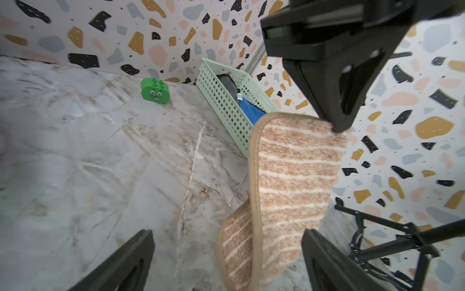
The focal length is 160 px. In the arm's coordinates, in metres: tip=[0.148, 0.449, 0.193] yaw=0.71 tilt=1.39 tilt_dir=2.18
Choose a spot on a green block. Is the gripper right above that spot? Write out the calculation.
Green block: at (155, 91)
Spot straight below the gripper: below the image
Offset right in the image ≈ -0.130 m
Offset up in the image ≈ 0.317 m
Image right, in the arm's axes = (cos(yaw), sin(yaw)) = (cos(0.71), sin(0.71)) = (0.758, 0.652)
Image up, in the arm's axes = (-sin(yaw), cos(yaw)) = (-0.652, 0.758)
Move = offset right × image right + offset up × image up = -0.130 × (0.758, 0.652) + 0.317 × (-0.652, 0.758) = (-0.305, 0.156) m
New position = tip + move = (0.148, 0.449) + (-0.305, 0.156) = (-0.157, 0.605) m
Distance to move = √((-0.305)² + 0.156²) = 0.343 m
Lined up (within 0.02 m)? 0.343 ≥ 0.02, so no
